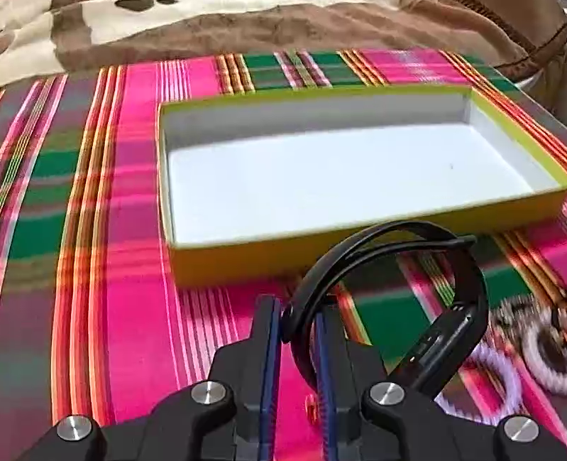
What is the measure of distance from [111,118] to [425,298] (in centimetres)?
29.4

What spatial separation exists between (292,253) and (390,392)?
0.151 meters

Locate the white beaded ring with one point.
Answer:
(553, 354)

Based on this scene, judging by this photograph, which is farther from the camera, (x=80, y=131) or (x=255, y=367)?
(x=80, y=131)

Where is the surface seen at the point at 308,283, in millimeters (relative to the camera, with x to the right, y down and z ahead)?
(7, 15, 124)

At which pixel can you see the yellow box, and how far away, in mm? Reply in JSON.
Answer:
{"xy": [362, 152], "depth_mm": 331}

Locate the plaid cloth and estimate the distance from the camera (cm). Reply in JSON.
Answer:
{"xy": [35, 266], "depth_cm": 23.1}

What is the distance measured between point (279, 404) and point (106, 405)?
80mm

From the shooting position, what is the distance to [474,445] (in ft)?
0.226

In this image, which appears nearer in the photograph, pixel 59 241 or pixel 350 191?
pixel 59 241

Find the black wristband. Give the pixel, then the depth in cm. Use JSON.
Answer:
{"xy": [397, 302], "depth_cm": 23.3}

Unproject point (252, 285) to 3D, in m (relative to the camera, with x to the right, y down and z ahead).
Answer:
(-0.017, 0.030, 0.236)

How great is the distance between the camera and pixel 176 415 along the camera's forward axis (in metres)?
0.075

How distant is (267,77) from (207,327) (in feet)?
0.950

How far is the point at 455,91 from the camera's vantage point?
1.202ft

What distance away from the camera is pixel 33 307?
0.693ft

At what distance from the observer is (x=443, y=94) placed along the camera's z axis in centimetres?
36.6

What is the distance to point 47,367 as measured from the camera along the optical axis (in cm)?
18.7

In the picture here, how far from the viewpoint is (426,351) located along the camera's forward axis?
12.2 cm

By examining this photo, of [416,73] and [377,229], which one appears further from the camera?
[416,73]

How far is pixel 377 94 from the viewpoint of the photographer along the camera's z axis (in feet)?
1.153
